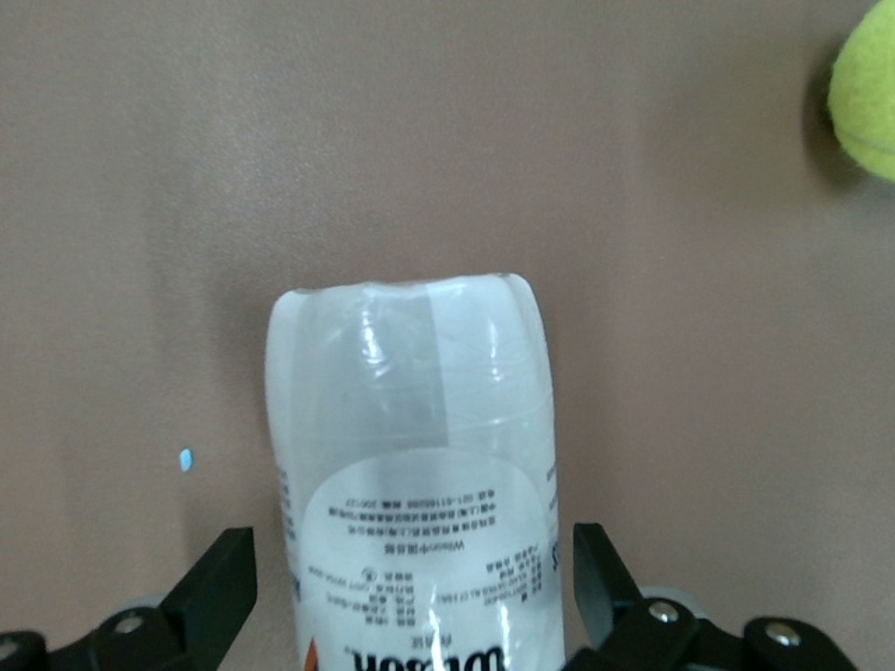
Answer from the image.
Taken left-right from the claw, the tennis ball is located 141mm to the right.
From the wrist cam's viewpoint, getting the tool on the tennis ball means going up.
